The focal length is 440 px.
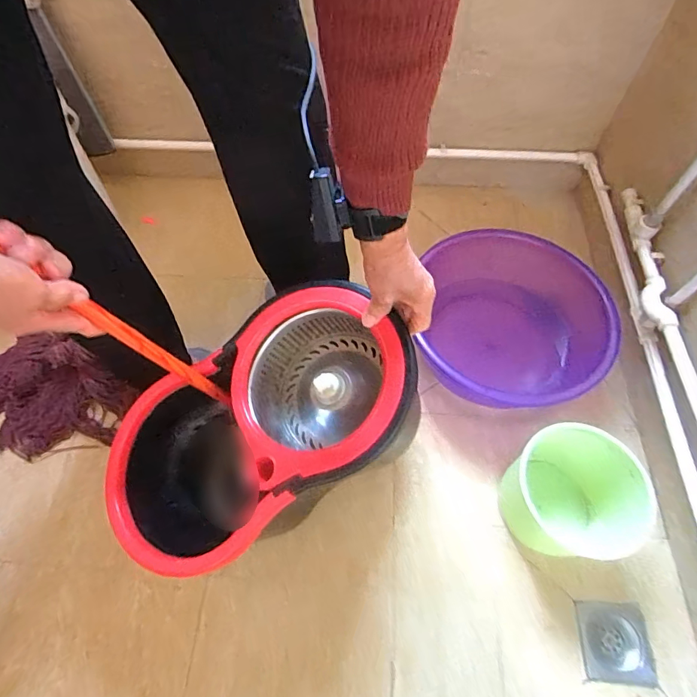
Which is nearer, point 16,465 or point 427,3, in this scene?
point 427,3

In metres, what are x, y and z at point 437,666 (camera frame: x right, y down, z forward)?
(0.127, 0.456, 0.632)

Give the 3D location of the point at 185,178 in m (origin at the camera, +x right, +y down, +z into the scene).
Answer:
(-0.378, -0.394, 1.012)

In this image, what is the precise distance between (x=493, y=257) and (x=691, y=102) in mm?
434

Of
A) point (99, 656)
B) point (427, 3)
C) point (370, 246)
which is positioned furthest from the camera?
point (99, 656)

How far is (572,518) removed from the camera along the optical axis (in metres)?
0.713

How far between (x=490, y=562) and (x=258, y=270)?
28.72 inches

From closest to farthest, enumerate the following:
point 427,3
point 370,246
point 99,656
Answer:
point 427,3, point 370,246, point 99,656

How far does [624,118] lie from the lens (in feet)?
3.001

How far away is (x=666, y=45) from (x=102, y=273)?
1.012 meters

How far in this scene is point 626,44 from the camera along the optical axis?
81.0 centimetres

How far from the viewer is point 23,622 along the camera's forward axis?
653 mm

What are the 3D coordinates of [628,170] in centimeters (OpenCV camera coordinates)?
(56.7, -36.2, 89.1)

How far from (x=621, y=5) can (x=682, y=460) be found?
78.6 centimetres

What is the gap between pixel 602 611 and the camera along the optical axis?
0.663 metres

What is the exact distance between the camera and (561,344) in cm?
89.8

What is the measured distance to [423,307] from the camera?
49.3 cm

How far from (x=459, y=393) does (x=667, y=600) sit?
42.4cm

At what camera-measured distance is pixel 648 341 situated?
758mm

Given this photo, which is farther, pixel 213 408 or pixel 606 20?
pixel 606 20

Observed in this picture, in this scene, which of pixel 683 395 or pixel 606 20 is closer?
pixel 683 395

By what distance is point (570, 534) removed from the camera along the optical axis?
0.709 m

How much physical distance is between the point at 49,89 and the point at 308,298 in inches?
13.73
